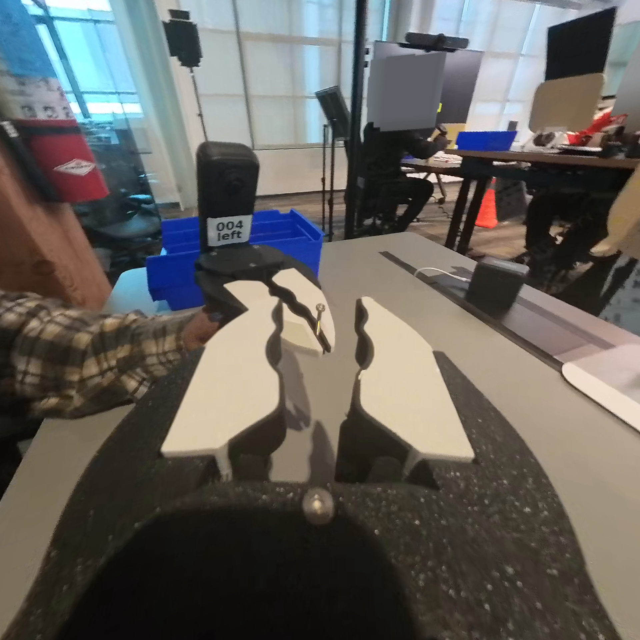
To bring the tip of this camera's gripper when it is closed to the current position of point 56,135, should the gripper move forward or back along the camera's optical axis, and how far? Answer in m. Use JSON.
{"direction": "forward", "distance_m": 0.351}

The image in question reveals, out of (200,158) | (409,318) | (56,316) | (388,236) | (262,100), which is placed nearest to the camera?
(200,158)

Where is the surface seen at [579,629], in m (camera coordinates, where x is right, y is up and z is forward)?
(0.038, -0.045, 0.039)

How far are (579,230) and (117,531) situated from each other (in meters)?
2.483

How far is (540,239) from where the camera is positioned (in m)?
2.099

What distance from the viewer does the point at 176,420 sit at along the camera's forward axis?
0.221 ft

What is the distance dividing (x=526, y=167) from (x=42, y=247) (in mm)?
2207

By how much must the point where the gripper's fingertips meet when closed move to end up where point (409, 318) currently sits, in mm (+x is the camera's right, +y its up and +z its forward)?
(145, -7, 292)

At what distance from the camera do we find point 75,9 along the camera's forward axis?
3002 mm

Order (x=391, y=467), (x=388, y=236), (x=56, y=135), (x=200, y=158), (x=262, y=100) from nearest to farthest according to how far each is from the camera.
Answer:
(x=391, y=467) → (x=200, y=158) → (x=56, y=135) → (x=388, y=236) → (x=262, y=100)

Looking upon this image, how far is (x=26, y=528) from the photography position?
0.209 meters

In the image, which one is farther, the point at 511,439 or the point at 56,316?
the point at 56,316

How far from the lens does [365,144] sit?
2.135 metres

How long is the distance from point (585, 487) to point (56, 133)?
35.41 inches

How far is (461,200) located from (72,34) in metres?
4.719

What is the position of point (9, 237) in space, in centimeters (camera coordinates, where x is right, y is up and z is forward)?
(-59.0, 15.7, 51.1)

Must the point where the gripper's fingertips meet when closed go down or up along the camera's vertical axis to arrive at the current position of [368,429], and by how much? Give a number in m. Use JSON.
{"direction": "down", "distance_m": 0.038}

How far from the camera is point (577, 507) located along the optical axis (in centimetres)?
21.6

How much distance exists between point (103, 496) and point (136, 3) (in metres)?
5.043

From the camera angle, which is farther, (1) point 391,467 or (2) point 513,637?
(1) point 391,467

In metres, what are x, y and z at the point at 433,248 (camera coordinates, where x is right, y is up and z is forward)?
(0.291, 0.184, 0.690)

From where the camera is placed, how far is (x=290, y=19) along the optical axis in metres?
3.727

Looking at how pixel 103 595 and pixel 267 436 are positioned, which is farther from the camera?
pixel 267 436

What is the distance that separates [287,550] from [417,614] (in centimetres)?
2.0

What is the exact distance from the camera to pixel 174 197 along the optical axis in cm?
405.5

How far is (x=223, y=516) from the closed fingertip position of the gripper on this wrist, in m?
0.107

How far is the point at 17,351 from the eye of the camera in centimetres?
28.8
